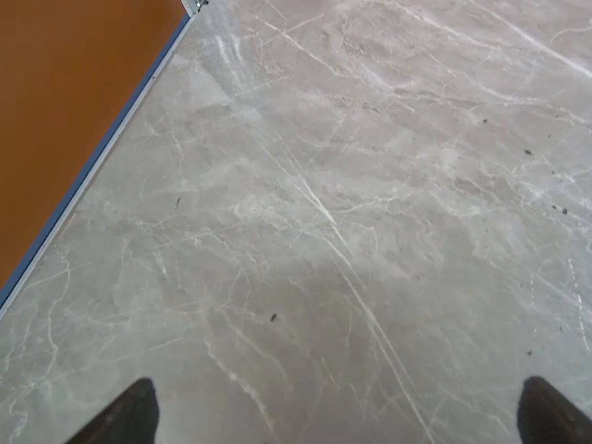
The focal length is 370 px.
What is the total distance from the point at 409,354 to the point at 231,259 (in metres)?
0.112

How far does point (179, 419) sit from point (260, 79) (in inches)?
8.98

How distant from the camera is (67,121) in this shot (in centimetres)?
34.3

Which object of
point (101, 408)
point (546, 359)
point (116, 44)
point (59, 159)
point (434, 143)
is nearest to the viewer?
point (546, 359)

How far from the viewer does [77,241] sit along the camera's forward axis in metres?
0.270

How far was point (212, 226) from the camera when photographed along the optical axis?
9.68 inches

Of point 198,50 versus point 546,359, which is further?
point 198,50

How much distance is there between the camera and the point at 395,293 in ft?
0.632

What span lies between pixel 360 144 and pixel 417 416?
151 mm

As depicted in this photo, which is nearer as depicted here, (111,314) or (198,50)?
(111,314)

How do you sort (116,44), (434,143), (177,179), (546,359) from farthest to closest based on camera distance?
(116,44), (177,179), (434,143), (546,359)

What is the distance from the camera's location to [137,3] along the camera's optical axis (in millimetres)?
395

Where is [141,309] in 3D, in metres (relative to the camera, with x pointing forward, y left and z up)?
(0.230, 0.086, -0.045)

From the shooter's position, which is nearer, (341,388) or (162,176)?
(341,388)

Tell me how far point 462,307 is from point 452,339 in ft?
0.052

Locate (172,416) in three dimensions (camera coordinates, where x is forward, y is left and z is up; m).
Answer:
(0.196, 0.057, -0.085)

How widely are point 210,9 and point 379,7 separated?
17.7 cm

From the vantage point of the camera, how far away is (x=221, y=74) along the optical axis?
323mm

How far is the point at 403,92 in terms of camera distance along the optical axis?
259 mm

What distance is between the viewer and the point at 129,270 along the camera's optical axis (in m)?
0.246

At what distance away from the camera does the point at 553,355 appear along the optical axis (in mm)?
159

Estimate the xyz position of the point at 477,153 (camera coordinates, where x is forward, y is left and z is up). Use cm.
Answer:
(21.8, -11.3, 4.0)

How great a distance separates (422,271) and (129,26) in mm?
373
